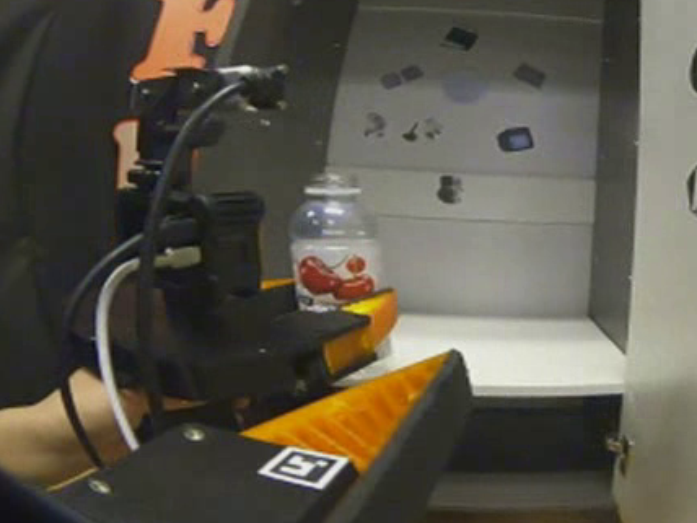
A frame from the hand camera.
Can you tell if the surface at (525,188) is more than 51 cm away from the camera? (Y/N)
Y
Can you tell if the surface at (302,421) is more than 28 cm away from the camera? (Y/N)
N
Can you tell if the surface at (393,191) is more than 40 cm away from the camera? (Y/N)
Y
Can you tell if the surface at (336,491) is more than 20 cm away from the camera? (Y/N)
N
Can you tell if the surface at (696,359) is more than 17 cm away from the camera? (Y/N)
Y
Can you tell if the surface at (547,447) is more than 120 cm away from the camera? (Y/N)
N
